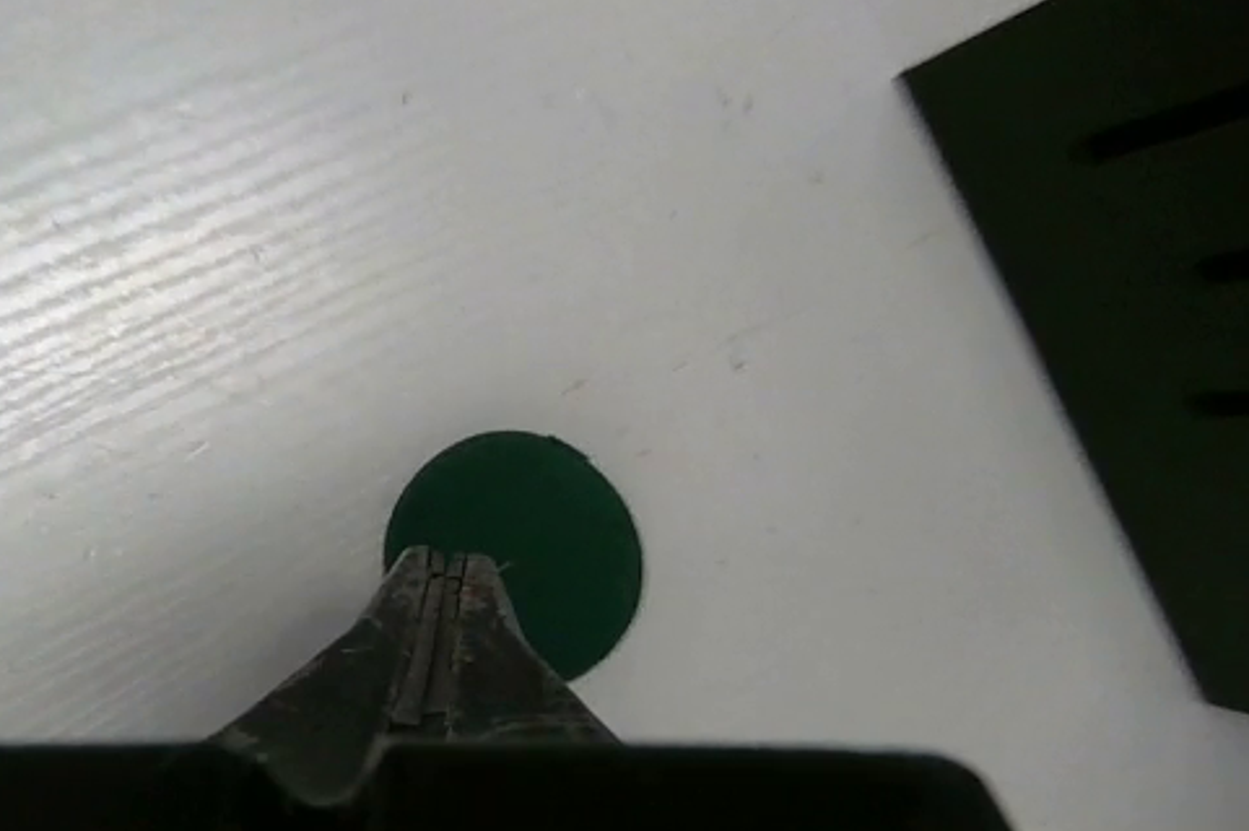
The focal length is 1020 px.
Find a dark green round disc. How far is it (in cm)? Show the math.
Location: (515, 497)
Endpoints: (420, 470), (638, 606)
Size in pixels = √((638 - 420)² + (606 - 470)²) = 257 px
True size ≈ 5.4 cm
Distance from the camera = focal length · true size / size in pixels = 1020 · 5.4 / 257 = 21.4 cm
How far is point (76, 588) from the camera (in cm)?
18.6
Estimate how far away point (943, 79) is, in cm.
23.0
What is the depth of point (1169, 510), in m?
0.245
